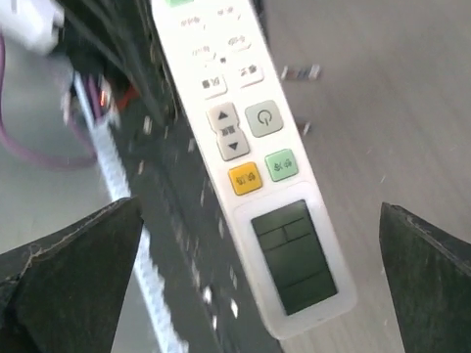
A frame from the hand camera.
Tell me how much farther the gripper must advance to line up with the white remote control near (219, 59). I'd say 4.5 cm.
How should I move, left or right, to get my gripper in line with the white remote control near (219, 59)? The answer is left.
